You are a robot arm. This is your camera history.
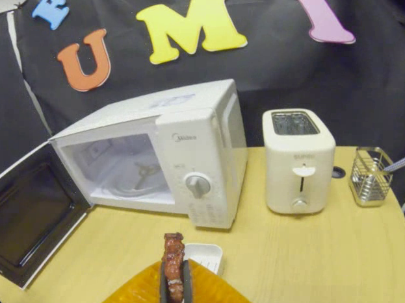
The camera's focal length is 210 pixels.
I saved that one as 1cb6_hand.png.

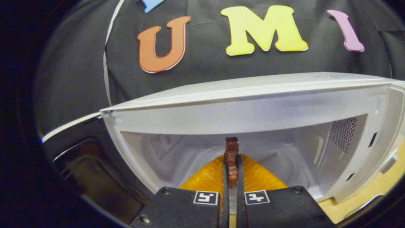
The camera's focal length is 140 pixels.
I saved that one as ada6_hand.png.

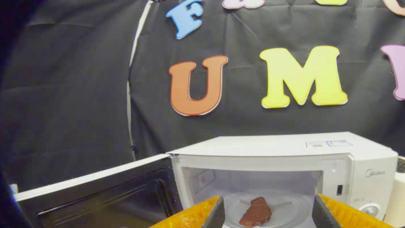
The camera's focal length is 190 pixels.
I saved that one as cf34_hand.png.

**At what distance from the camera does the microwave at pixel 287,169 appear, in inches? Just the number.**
10.0

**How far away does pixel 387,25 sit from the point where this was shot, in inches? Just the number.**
16.3

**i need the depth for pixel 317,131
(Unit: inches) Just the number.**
23.5

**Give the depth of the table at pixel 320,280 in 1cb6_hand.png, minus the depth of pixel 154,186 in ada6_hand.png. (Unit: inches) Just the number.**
1.9

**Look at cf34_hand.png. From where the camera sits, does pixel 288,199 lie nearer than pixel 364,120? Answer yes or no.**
Yes

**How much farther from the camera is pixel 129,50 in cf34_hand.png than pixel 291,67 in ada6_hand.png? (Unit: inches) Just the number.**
24.2

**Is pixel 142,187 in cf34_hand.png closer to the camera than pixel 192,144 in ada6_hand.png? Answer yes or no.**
Yes

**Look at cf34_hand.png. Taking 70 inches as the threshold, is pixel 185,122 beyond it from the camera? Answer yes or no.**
No

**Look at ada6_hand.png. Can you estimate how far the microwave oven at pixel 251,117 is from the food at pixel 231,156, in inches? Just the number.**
2.4

